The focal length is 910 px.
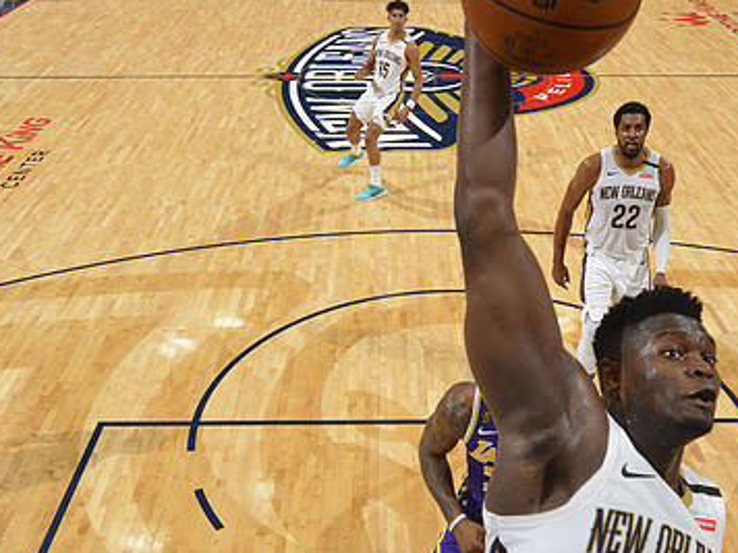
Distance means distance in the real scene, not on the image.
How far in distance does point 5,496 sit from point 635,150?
3974 millimetres

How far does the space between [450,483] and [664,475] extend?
1296 millimetres

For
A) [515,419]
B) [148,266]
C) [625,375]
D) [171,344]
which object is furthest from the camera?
[148,266]

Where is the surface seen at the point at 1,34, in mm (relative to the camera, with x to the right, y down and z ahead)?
(-5810, -3743, 15433)

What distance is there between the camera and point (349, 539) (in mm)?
4616

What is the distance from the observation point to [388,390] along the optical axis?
5889 mm

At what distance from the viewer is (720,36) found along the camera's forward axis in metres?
15.2

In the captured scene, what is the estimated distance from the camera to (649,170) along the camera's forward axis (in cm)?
507

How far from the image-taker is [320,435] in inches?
215

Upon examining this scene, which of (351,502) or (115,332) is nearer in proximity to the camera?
(351,502)

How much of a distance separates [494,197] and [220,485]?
3.77 meters

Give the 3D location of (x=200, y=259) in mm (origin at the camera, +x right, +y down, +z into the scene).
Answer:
(-1389, -103, 7719)

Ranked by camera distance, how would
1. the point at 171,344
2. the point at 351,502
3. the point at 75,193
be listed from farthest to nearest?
1. the point at 75,193
2. the point at 171,344
3. the point at 351,502

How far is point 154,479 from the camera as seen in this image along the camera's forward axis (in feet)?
16.8

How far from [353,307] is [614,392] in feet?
15.6

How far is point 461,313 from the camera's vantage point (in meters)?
6.87

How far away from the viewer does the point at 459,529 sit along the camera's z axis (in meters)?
3.22

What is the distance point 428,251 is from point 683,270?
211cm

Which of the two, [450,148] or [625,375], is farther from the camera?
[450,148]

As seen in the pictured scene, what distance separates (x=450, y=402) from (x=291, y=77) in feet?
32.8

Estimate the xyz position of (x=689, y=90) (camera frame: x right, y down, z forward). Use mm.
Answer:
(4285, -2423, 12392)

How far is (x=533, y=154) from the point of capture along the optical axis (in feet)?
32.9

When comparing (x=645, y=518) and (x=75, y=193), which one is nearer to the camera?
(x=645, y=518)
